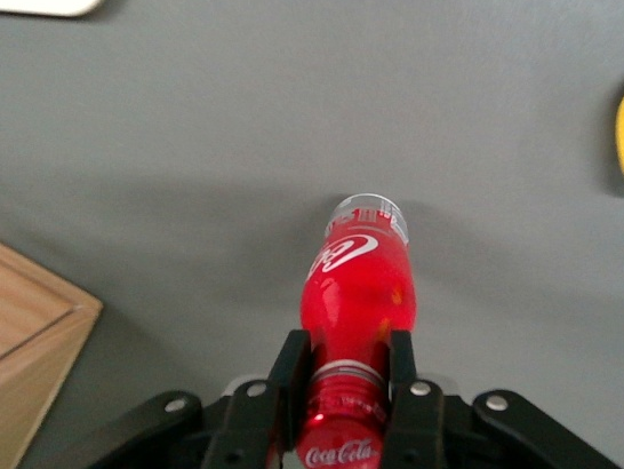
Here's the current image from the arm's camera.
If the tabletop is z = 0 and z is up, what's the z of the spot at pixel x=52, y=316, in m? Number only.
0.038
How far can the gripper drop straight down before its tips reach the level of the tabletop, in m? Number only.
0.191
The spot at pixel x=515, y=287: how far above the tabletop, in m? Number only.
0.000
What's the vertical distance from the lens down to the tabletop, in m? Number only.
0.325
